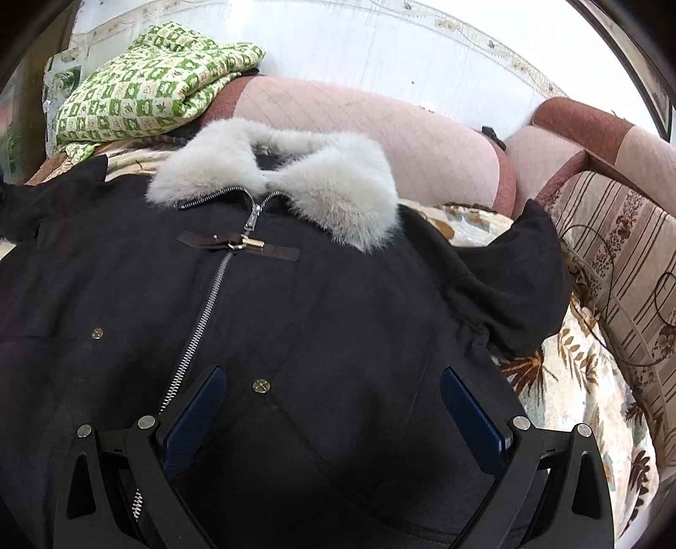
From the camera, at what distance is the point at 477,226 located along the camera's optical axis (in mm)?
474

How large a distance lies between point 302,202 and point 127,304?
202 mm

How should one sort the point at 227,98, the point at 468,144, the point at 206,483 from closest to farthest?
the point at 206,483 → the point at 227,98 → the point at 468,144

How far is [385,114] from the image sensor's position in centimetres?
44.8

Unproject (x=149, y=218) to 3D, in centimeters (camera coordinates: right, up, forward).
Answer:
(-20.3, 8.1, 22.6)

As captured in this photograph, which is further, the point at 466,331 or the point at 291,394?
the point at 466,331

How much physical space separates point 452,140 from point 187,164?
53.5 cm

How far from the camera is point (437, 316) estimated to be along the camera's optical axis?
21.7 centimetres

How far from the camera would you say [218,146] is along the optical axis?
11.33 inches

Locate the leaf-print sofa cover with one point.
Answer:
[571, 372]

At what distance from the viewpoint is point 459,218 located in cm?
49.0

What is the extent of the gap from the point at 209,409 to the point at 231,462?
0.03 metres

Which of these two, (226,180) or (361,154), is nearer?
(226,180)

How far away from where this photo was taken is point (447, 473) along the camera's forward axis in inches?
4.02

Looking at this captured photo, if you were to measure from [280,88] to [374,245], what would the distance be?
43.3 centimetres

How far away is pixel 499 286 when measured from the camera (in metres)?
0.21

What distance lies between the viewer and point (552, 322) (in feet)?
0.70

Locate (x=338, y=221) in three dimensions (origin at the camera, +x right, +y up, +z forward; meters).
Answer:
(0.005, 0.074, 0.269)
